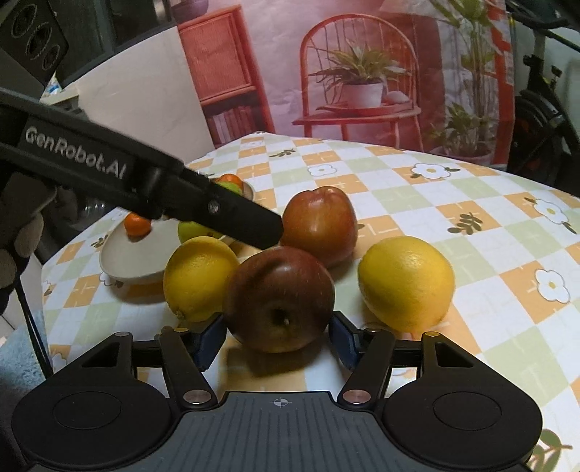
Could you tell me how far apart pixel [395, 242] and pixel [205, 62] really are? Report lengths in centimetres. 83.2 cm.
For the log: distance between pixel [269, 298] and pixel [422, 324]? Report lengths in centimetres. 8.5 cm.
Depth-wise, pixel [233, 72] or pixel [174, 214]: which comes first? Pixel [174, 214].
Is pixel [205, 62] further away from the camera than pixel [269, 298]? Yes.
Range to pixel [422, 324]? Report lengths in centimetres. 12.9 cm.
